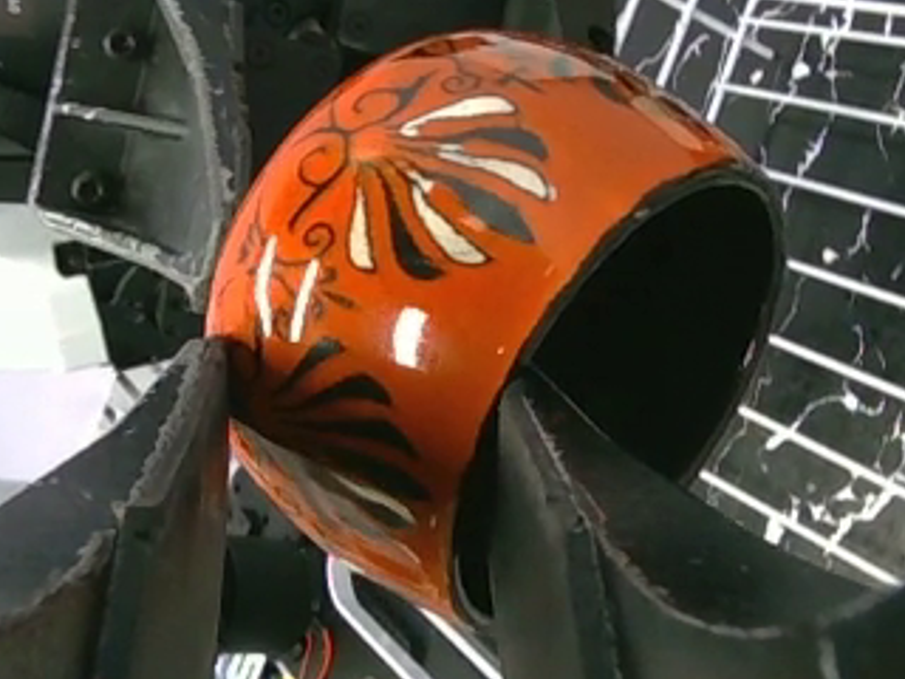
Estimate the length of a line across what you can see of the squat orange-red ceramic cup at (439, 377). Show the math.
Actual size ≈ 7.2 cm
Edges: (327, 546), (638, 80)
Size in the image = √((638 - 327)² + (546 - 80)²) = 560 px
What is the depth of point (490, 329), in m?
0.12
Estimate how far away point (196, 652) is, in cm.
10.5
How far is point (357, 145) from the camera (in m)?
0.13
